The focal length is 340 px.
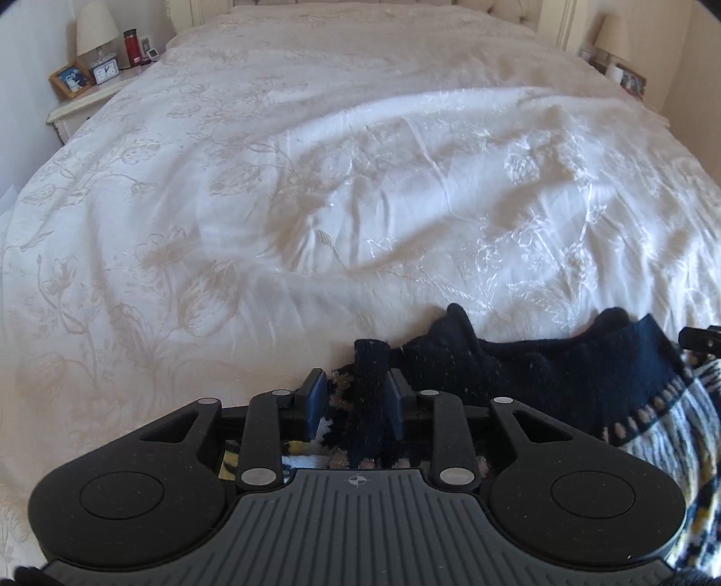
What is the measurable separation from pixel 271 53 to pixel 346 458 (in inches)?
32.42

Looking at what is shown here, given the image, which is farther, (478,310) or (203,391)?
(478,310)

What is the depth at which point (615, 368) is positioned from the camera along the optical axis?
0.656 ft

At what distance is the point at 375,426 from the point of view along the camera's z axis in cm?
17.1

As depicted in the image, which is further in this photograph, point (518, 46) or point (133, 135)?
point (518, 46)

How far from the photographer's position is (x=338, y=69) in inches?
22.51

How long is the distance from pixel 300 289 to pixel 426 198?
0.527 ft

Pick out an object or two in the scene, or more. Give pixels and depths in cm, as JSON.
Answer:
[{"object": "white embroidered bedspread", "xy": [361, 180], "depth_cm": 31.7}]

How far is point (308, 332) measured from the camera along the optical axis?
21.7 centimetres

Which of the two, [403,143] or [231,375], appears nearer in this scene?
[231,375]

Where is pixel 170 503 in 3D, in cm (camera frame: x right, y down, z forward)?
(-3.5, 3.8, 4.8)

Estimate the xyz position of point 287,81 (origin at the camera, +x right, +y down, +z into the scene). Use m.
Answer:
(-0.131, -0.409, 0.520)

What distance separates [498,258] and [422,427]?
22.4 cm

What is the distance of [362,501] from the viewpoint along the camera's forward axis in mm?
55

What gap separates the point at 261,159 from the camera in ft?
1.16

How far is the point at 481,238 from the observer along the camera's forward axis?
0.29 m

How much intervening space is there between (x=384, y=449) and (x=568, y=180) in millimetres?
404

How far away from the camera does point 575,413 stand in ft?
0.59
